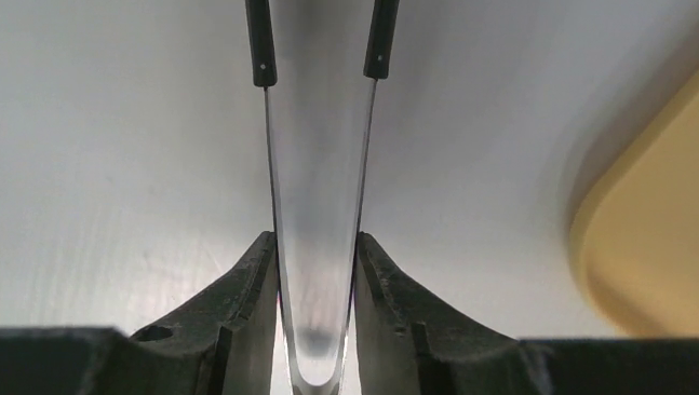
**Question:** Say the depth of the surface at (157, 56).
**Answer:** The camera is 14.3 cm from the surface at (157, 56).

**Question:** Say the depth of the surface at (198, 118).
**Answer:** The camera is 15.0 cm from the surface at (198, 118).

**Question:** Say the depth of the surface at (13, 270).
**Answer:** The camera is 15.7 cm from the surface at (13, 270).

**Question:** Say the depth of the surface at (462, 337).
**Answer:** The camera is 7.3 cm from the surface at (462, 337).

